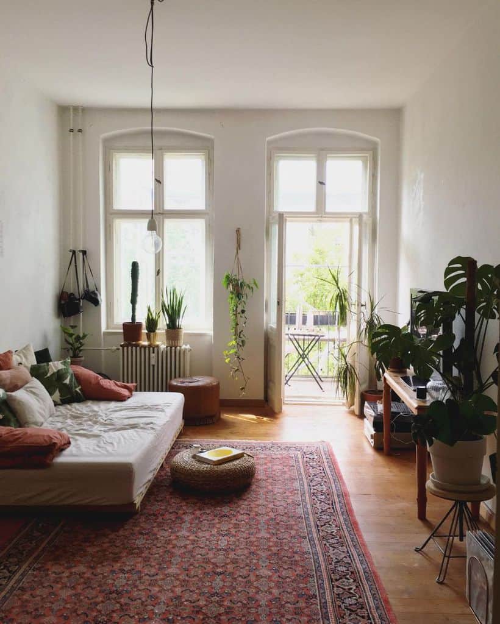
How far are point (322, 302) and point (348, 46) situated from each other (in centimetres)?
387

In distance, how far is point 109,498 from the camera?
3.26 m

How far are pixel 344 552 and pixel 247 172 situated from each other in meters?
4.23

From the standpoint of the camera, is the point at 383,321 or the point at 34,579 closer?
the point at 34,579

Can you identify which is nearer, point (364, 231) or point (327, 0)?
point (327, 0)

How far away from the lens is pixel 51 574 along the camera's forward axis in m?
2.76

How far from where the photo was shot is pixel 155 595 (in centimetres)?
258

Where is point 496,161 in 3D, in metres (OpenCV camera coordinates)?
(1.49, -0.91, 3.40)

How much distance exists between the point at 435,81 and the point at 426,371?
2788mm

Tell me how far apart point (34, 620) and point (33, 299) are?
11.6 feet

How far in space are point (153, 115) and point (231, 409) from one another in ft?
11.0

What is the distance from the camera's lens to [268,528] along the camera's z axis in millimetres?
3320

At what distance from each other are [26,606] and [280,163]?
5078 mm

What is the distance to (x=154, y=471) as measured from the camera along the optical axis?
377cm

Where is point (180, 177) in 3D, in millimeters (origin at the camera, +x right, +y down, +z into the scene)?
(-794, -1530, 6406)

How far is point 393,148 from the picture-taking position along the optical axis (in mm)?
6027

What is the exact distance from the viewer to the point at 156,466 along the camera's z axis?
383cm

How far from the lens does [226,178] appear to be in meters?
6.15

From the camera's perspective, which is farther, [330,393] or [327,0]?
[330,393]

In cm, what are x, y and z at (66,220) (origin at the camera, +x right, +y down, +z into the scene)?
(-202, -101, 618)

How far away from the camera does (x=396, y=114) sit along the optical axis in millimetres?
6012

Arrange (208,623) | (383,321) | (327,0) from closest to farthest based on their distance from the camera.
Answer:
1. (208,623)
2. (327,0)
3. (383,321)

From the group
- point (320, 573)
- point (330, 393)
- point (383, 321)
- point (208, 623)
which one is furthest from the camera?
point (330, 393)
